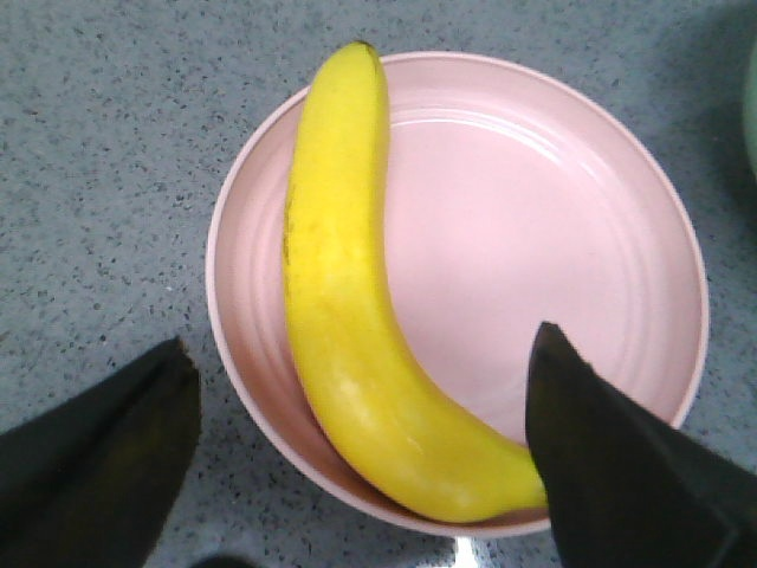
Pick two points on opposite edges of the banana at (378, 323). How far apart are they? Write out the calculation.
Physical size ≈ 15.7 cm
Edge pixels: (300, 118), (455, 521)
Size in the image = √((455 − 300)² + (521 − 118)²) = 432 px
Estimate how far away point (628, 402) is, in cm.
8.7
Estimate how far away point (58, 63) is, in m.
0.276
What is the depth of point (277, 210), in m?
0.247
